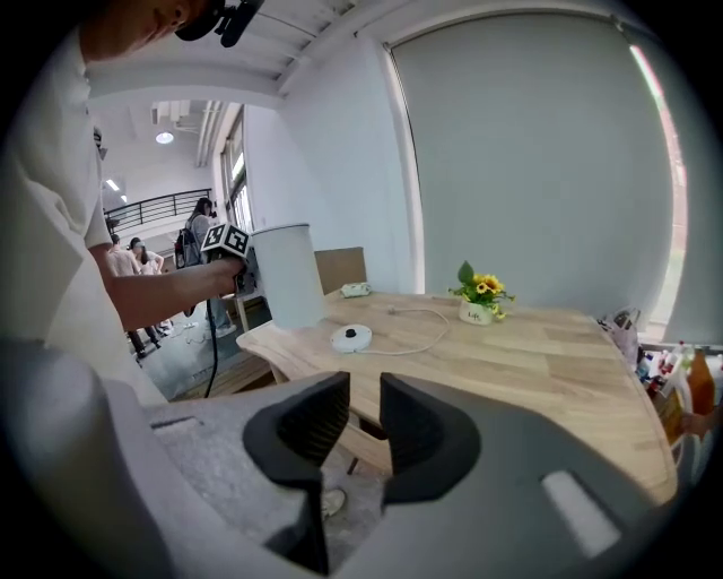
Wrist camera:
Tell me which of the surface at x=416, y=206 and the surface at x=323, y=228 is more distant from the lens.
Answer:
the surface at x=323, y=228
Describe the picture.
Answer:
A fisheye view past black gripper jaws shows a wooden table with a potted yellow flower arrangement and a round white base with a cord, while a person in a white shirt holds a device beside a tall white cylindrical object.
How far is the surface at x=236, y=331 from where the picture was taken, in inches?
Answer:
68.7 inches
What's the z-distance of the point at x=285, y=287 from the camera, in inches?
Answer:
12.7 inches
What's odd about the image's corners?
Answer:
They're dark from fisheye vignetting
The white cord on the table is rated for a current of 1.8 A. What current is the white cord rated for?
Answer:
The white cord is rated for 1.8 A.
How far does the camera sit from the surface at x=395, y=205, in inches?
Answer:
35.1 inches
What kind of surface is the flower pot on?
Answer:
It is on a light wooden tabletop.
